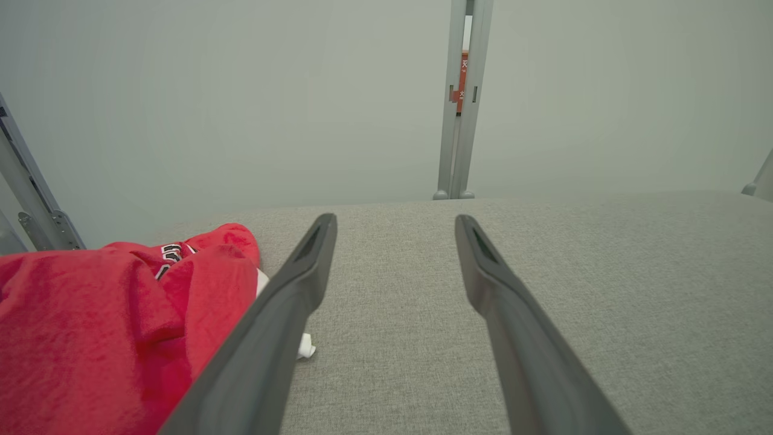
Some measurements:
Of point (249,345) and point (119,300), point (249,345) is higher.
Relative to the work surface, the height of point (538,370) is 15.4 cm.
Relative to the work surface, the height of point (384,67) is 16.0 cm.
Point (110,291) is 9.9 cm above the work surface.
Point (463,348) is 0.0 cm above the work surface.
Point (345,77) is 14.3 cm above the work surface.
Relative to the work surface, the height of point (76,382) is 7.7 cm.
